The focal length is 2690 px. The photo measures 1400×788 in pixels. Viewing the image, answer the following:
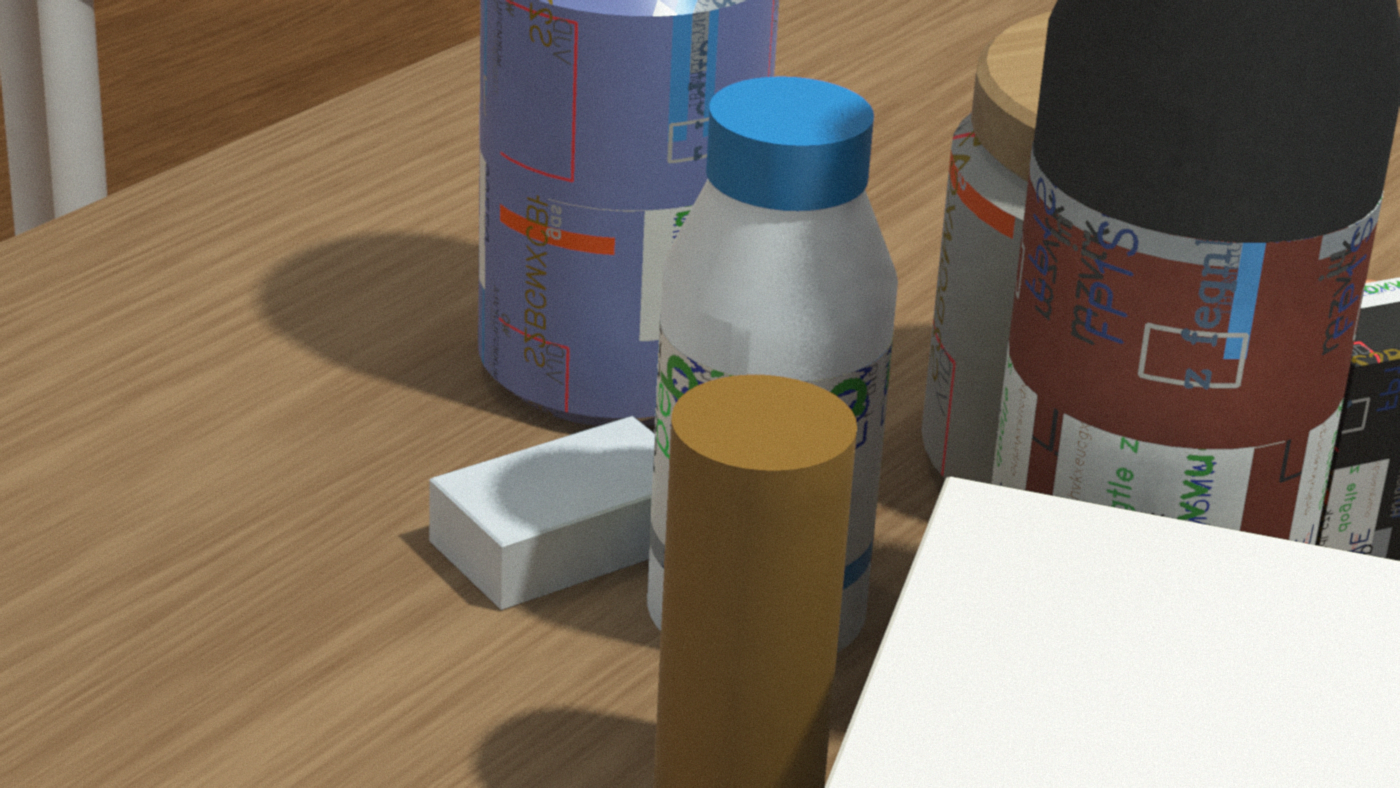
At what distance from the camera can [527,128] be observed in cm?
56.6

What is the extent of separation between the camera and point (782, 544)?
44.7 cm

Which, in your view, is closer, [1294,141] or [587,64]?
[1294,141]

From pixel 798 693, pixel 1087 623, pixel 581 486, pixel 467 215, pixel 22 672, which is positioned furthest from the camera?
pixel 467 215

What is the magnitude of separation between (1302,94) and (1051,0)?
0.413m

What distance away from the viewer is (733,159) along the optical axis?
1.583ft

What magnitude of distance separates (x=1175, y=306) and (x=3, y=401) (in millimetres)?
280

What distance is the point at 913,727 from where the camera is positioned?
39.5 centimetres

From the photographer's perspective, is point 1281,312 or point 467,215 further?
point 467,215

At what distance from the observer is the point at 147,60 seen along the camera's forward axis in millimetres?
2358

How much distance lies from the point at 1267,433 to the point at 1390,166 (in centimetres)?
30.4

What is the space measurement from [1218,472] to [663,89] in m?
0.154

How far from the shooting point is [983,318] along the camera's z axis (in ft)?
1.807

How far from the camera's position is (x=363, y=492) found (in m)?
0.573

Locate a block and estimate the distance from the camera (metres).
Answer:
[548, 513], 0.540 metres

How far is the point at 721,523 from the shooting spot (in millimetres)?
446

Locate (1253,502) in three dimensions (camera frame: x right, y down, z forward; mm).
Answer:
(96, 19, 466)

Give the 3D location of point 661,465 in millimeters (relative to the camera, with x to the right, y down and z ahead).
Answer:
(-7, 14, 518)
